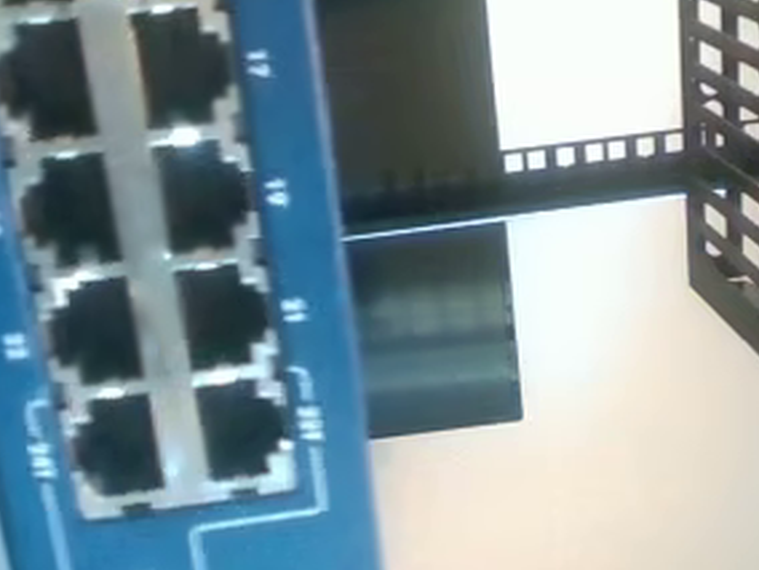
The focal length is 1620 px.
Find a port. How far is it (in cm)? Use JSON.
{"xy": [185, 65], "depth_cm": 17.8}
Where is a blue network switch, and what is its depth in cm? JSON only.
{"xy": [172, 453], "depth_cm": 19.4}
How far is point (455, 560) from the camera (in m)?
4.410
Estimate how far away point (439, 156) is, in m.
0.956
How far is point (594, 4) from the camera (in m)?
2.767
